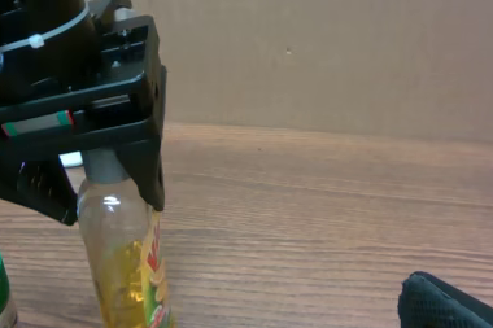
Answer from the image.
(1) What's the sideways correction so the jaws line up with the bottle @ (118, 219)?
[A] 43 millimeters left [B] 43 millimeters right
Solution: [A] 43 millimeters left
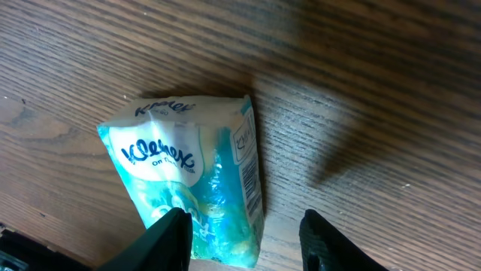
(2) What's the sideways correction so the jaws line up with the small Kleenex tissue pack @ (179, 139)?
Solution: 18 millimeters left
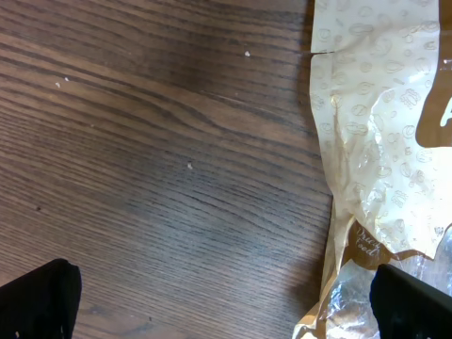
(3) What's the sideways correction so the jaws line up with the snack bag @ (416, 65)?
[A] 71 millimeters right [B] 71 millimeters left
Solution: [A] 71 millimeters right
